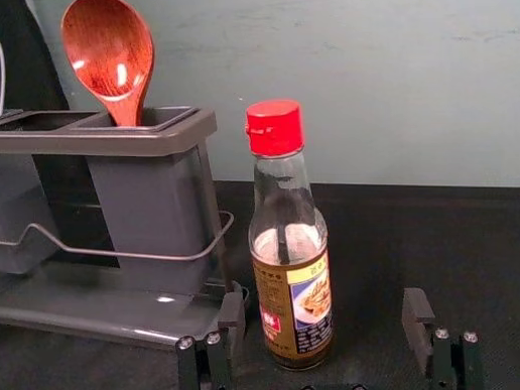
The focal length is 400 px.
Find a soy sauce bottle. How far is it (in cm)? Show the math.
Location: (293, 291)
Opposite edges: (249, 236), (327, 231)
Apparent size = sqrt((327 - 249)^2 + (236 - 231)^2) = 78 px
Physical size: about 4.7 cm
Depth = focal length * physical size / apparent size = 400 * 4.7 / 78 = 24.1 cm
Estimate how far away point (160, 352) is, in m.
0.280
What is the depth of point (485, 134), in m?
0.743
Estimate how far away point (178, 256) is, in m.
0.254
